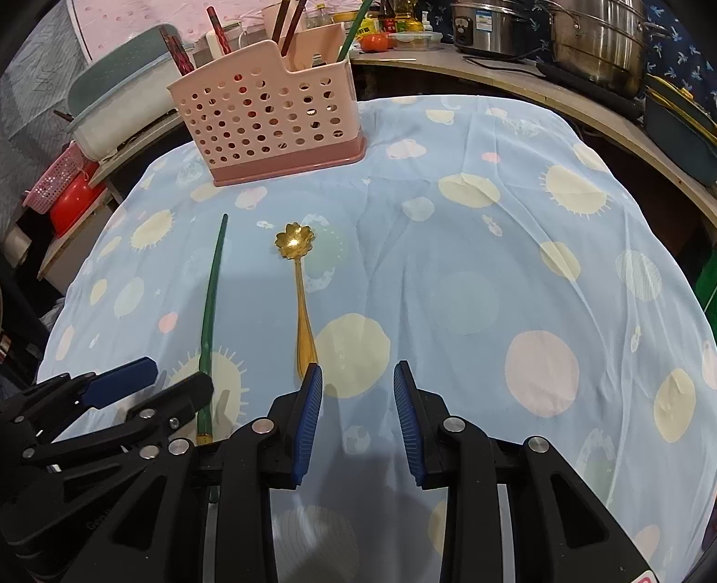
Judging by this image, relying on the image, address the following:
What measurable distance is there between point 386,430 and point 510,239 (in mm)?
145

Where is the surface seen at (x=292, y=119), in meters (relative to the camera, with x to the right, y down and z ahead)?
(-0.063, -0.164, 0.232)

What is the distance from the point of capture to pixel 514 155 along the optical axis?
0.231m

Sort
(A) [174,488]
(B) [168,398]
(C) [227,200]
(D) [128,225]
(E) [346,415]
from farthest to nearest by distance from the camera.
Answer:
(D) [128,225] > (C) [227,200] > (E) [346,415] > (B) [168,398] > (A) [174,488]

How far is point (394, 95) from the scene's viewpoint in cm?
77.7

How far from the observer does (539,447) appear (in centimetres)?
6.1

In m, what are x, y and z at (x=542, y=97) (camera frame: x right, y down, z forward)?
(0.330, -0.354, 0.343)

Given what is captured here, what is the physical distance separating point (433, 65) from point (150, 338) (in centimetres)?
73.1

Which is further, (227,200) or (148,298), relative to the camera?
(227,200)

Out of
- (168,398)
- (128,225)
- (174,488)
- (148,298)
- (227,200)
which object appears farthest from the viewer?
(128,225)

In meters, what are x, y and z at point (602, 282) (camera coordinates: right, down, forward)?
(0.166, -0.008, 0.141)

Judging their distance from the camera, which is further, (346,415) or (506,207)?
(506,207)

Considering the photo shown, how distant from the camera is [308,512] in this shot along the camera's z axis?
103 millimetres

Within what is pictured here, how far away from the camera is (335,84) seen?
8.03 inches

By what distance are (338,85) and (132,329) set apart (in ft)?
0.920

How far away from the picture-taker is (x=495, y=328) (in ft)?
0.467

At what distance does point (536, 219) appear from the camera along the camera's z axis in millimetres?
181

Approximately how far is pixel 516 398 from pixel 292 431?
4.22 inches

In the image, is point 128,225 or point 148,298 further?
point 128,225

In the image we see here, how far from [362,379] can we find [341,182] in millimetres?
178

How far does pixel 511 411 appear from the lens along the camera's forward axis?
115 millimetres

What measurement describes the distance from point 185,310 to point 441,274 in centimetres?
18.5

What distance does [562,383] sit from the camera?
11.6 centimetres
